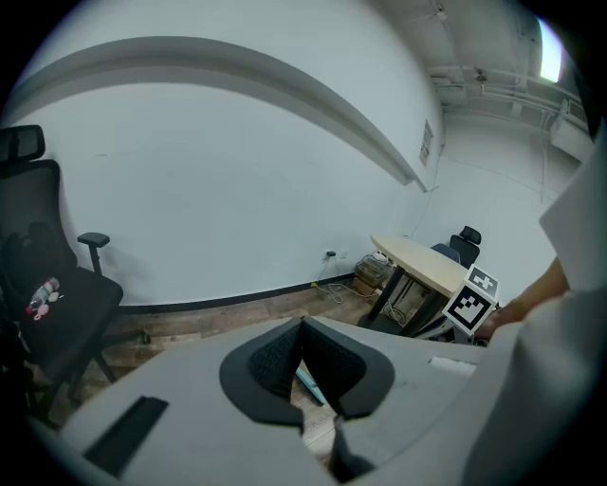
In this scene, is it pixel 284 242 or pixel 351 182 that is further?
pixel 351 182

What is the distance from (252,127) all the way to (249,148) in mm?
111

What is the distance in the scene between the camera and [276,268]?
1094 millimetres

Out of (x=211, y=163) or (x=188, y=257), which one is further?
(x=188, y=257)

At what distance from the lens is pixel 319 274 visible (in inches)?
56.35

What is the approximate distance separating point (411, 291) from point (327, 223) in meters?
1.848

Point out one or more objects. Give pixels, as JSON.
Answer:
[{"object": "dark rod", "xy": [129, 434]}]

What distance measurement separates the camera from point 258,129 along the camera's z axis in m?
0.611

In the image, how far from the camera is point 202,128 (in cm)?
47.6

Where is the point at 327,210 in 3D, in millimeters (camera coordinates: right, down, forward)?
(191, -265, 1106)

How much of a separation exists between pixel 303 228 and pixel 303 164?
1.457 ft

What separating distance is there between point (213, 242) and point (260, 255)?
0.319m

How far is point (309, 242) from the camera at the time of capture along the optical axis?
45.60 inches

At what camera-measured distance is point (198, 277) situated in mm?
783

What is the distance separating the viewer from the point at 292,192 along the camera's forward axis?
88.3 cm

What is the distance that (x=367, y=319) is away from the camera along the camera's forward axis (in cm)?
122.4

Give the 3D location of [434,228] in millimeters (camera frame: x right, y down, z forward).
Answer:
(2119, -251, 1835)

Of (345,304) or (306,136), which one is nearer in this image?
(306,136)
